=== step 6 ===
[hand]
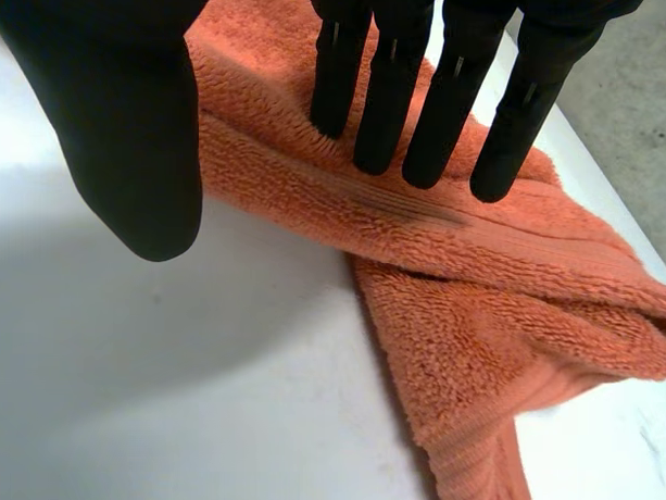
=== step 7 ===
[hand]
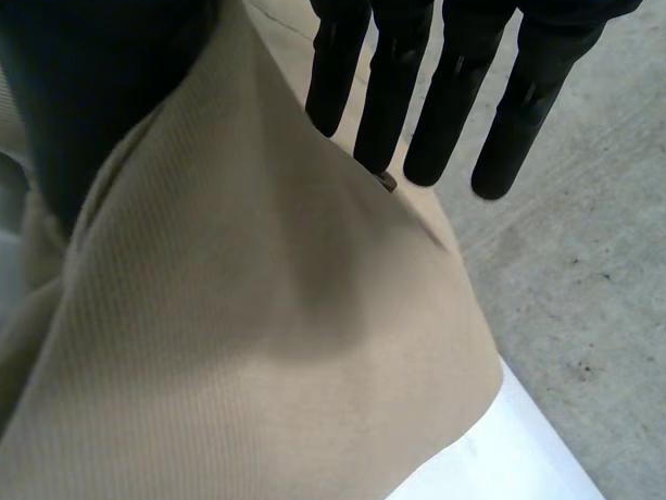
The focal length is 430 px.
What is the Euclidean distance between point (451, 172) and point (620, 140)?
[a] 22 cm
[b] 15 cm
a
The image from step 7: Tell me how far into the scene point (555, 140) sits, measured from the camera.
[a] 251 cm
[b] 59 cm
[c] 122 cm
b
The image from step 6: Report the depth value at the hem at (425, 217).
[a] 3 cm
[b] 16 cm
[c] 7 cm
b
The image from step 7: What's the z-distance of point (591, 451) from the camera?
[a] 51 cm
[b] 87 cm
a
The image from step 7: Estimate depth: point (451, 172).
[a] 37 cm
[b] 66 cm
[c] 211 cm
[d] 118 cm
b
